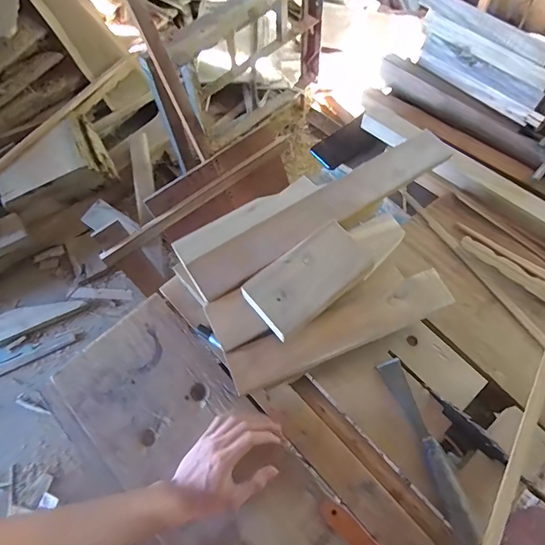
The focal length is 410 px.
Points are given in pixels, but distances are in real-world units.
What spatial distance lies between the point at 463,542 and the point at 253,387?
322 mm

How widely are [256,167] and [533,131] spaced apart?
828 mm

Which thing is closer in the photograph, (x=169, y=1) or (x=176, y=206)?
(x=176, y=206)

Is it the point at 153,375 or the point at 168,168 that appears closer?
the point at 153,375

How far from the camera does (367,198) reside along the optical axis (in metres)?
0.664

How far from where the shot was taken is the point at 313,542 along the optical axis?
53.6 cm

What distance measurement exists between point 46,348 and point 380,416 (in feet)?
4.876

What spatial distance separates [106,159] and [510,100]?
1507mm

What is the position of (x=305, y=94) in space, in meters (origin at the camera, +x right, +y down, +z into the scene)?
(0.152, -0.803, 1.878)

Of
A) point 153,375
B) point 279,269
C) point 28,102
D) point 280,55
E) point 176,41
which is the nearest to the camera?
point 279,269

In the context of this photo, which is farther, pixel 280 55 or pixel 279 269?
pixel 280 55

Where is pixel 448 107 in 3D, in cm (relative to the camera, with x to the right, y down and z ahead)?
(38.8, -36.3, 91.1)

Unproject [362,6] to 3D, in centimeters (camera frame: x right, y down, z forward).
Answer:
(53.4, -157.1, 245.2)

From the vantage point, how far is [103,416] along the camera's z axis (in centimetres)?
62.1

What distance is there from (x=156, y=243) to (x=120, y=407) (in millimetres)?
824

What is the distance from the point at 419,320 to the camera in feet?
2.015

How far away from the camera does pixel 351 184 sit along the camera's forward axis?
2.207ft

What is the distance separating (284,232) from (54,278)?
1.532 meters

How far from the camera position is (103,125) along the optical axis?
204.4 cm

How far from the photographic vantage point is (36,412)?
1.527m

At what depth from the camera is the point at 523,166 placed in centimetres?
81.2

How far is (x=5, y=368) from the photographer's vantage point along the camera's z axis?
1.635m

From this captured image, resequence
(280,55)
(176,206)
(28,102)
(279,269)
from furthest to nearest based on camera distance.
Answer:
1. (280,55)
2. (28,102)
3. (176,206)
4. (279,269)
